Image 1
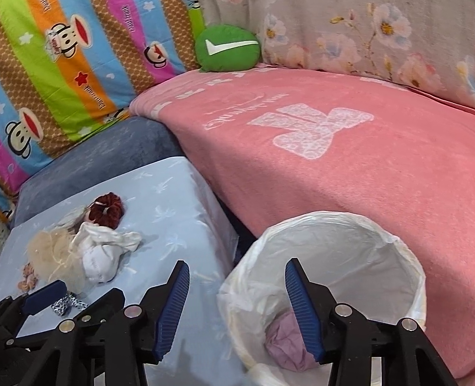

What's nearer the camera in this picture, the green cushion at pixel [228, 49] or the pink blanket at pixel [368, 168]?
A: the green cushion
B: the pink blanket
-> B
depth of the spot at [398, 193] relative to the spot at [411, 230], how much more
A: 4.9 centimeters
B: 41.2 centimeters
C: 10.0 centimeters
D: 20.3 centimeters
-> A
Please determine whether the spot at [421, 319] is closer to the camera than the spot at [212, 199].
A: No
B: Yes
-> B
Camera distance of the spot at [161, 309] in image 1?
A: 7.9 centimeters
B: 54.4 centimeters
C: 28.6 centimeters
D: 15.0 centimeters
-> A
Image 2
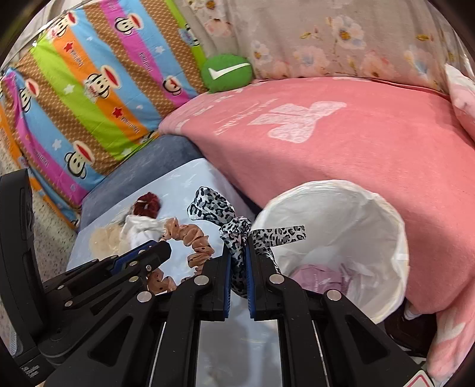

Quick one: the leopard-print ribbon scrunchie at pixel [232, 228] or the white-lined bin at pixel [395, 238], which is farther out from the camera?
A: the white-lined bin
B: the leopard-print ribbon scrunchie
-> A
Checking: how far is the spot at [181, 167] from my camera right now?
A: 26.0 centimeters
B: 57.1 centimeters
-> B
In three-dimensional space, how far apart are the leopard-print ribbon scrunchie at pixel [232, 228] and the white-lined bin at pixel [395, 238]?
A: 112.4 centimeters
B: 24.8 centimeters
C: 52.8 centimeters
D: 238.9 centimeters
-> B
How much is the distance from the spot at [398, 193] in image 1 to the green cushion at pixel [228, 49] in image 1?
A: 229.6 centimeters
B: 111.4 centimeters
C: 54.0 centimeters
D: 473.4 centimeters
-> B
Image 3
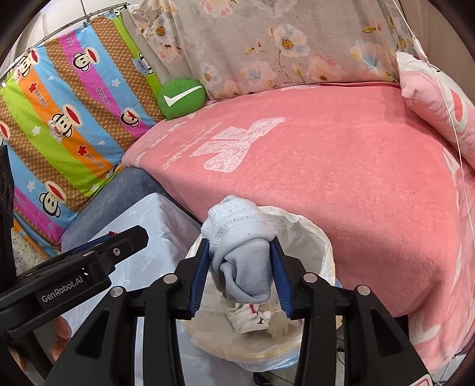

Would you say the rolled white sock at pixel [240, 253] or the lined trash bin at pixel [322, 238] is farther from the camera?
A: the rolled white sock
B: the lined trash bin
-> B
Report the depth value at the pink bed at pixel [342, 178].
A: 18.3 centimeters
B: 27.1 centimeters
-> B
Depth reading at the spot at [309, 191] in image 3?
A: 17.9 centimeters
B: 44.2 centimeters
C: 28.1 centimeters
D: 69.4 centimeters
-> C
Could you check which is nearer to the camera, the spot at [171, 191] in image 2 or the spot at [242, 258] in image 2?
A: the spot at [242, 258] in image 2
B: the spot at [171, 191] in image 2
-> A
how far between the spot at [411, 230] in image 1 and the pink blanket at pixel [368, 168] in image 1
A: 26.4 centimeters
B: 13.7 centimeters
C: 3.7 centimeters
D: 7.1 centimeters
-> B
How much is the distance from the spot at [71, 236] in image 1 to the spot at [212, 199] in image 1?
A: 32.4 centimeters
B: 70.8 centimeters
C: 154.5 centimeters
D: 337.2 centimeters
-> A
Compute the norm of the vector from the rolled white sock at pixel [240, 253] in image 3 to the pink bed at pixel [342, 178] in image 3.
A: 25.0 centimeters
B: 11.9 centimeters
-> A
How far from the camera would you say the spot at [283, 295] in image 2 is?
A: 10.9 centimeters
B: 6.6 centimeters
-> B
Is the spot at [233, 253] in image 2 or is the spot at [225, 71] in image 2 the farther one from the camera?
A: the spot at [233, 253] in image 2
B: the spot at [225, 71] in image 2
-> B
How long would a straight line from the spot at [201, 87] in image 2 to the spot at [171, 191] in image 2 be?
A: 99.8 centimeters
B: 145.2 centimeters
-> A
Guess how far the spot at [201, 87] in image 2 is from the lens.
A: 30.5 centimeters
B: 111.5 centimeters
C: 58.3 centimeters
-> B
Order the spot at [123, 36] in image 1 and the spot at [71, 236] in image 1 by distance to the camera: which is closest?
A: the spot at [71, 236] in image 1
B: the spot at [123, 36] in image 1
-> A
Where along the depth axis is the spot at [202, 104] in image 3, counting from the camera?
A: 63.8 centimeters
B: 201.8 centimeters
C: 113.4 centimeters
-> C
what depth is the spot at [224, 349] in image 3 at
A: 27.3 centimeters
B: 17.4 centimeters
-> B
